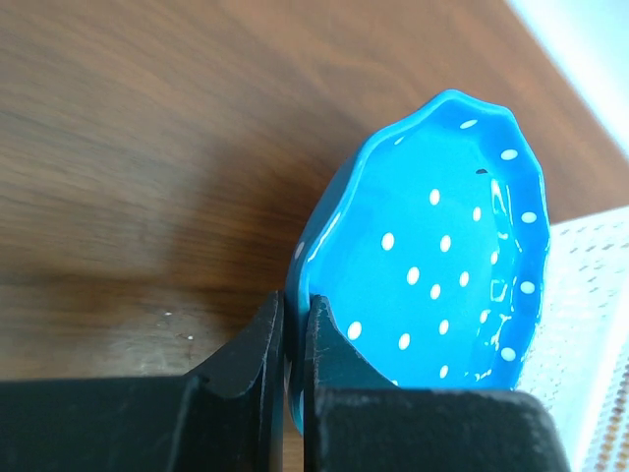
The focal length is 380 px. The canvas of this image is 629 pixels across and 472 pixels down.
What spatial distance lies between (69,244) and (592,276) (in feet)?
1.057

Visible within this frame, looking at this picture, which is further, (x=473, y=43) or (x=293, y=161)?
(x=473, y=43)

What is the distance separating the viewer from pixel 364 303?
16.6 cm

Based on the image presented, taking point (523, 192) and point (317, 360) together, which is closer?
point (317, 360)

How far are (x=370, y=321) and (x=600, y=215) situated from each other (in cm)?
26.0

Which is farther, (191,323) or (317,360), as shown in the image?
(191,323)

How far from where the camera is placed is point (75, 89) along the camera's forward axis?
15.8 centimetres

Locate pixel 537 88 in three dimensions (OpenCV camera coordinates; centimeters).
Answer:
(20.9, -14.6, 36.6)

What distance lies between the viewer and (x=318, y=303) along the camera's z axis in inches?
5.00

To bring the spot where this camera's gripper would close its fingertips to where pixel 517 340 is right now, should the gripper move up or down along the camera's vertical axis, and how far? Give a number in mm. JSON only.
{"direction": "down", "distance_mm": 37}

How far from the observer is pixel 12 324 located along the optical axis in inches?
5.93

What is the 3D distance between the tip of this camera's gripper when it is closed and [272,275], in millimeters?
70

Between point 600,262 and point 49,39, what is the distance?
1.149ft

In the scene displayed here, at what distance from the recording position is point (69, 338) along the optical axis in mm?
162

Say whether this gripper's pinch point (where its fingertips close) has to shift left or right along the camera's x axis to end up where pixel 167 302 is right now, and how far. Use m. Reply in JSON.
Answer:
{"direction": "left", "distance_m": 0.066}

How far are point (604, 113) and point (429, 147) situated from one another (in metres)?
0.424

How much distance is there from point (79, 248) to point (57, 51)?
0.264 ft

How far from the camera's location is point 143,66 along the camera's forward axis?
0.172 metres

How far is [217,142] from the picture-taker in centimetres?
19.3

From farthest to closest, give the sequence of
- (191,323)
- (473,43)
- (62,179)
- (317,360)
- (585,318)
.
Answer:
(473,43), (585,318), (191,323), (62,179), (317,360)

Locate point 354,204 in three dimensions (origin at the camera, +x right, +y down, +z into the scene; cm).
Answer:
(1.3, -1.4, 15.5)

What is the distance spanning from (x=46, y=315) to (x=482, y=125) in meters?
0.212

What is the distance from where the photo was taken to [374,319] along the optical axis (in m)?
0.171

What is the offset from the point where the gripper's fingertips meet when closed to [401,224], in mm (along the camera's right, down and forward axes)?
(45, -31, 27)

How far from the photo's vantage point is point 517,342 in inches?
9.01

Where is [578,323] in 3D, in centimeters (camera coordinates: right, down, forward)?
(17.5, 5.7, 25.8)

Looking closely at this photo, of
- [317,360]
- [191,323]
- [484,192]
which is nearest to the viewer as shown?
[317,360]
